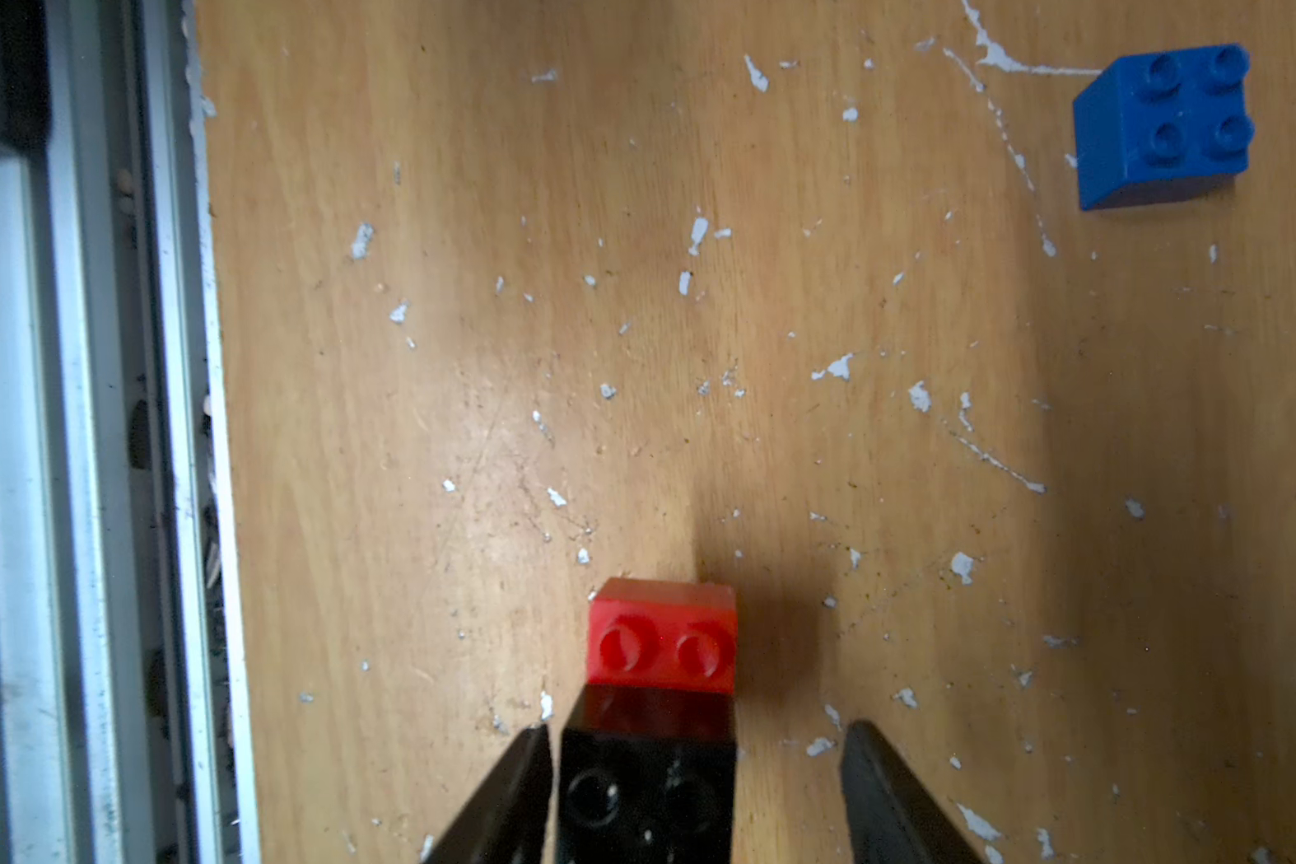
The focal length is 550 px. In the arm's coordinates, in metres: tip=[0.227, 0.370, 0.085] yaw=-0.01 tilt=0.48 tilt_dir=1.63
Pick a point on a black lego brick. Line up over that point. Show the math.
Black lego brick: pixel (647, 814)
Spot straight below the gripper: (685, 756)
Gap right in the picture ≈ -0.006 m
Gap up in the picture ≈ -0.006 m
Picture right, in the arm's axes = (cos(yaw), sin(yaw)) = (cos(-0.01), sin(-0.01)) = (1.000, -0.010)
Picture up, in the arm's axes = (-sin(yaw), cos(yaw)) = (0.010, 1.000)
Move = gap right × picture right + gap up × picture up = -0.006 × (1.000, -0.010) + (-0.006) × (0.010, 1.000) = (-0.006, -0.006) m
Goal = tip + move = (0.227, 0.370) + (-0.006, -0.006) = (0.221, 0.364) m
Length of the move = √((-0.006)² + (-0.006)²) = 0.008 m
Lined up before the move (within 0.02 m)? 0.008 < 0.02, so yes
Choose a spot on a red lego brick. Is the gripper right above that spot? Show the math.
Red lego brick: pixel (662, 643)
Spot straight below the gripper: (685, 756)
Gap right in the picture ≈ -0.005 m
Gap up in the picture ≈ 0.013 m
Picture right, in the arm's axes = (cos(yaw), sin(yaw)) = (cos(-0.01), sin(-0.01)) = (1.000, -0.010)
Picture up, in the arm's axes = (-sin(yaw), cos(yaw)) = (0.010, 1.000)
Move = gap right × picture right + gap up × picture up = -0.005 × (1.000, -0.010) + 0.013 × (0.010, 1.000) = (-0.005, 0.013) m
Goal = tip + move = (0.227, 0.370) + (-0.005, 0.013) = (0.222, 0.383) m
Length of the move = √((-0.005)² + 0.013²) = 0.014 m
Lined up (within 0.02 m)? 0.014 < 0.02, so yes
